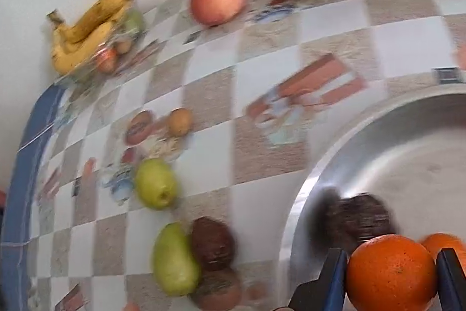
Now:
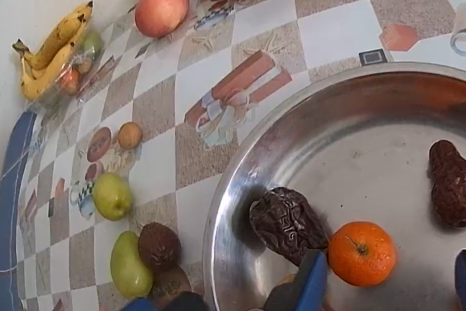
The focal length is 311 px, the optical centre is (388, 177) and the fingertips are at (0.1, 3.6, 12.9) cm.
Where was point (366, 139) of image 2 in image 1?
[442, 154]
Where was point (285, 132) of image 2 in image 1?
[364, 140]
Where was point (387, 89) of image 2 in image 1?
out of view
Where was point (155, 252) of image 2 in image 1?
[214, 250]
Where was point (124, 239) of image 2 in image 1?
[170, 232]
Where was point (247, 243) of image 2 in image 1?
[318, 248]
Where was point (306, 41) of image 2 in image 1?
[380, 50]
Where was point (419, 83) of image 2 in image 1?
out of view
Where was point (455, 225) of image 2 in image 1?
out of view
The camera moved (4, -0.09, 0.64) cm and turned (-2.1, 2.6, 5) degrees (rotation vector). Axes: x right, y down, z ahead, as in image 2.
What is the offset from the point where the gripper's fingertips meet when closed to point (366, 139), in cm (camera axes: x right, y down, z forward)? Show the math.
Match in image 1: (442, 154)
Lens distortion: small
Without the rotation = (442, 154) rotated by (2.1, -2.6, -5) degrees = (425, 139)
Parallax in x = 425 - 366 = 59 px
Pixels from centre = 425 - 388 = 37 px
Depth = (focal length * move right - pixels from centre * move ahead) / parallax = (311 * 4 - 37 * 0.64) / 59 = (1244 - 23.68) / 59 = 1220.32 / 59 = 20.7 cm
Right of the camera = (x - centre x) * depth / focal length = (366 - 388) * 20.7 / 311 = -1.5 cm
Down from the camera = (y - centre y) * depth / focal length = (139 - 177) * 20.7 / 311 = -2.5 cm
Offset = (right, down, depth) - fingertips = (-1.5, -2.5, 20.7) - (0.1, 3.6, 12.9) = (-1.6, -6.1, 7.8) cm
Between the fingers? no
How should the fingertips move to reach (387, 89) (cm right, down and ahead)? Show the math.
Match in image 1: out of view, so can't triangulate
Depth: about 19.2 cm
Right of the camera: about 0.0 cm
Down from the camera: about -5.6 cm
Offset = (right, down, depth) - fingertips = (0.0, -5.6, 19.2) - (0.1, 3.6, 12.9) = (-0.1, -9.2, 6.3) cm
Between the fingers? no
